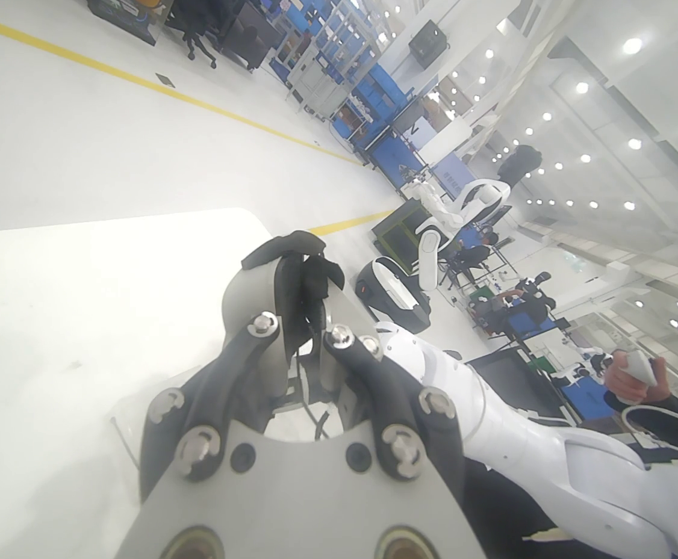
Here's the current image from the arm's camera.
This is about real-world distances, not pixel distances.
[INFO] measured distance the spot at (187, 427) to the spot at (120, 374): 1.1 ft
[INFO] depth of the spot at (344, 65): 15.1 ft
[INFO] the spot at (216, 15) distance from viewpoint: 8.4 ft
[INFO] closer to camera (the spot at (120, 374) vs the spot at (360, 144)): The spot at (120, 374)
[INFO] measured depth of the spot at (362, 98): 17.1 ft
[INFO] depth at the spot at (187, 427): 0.2 ft
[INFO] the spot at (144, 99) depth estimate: 5.4 ft
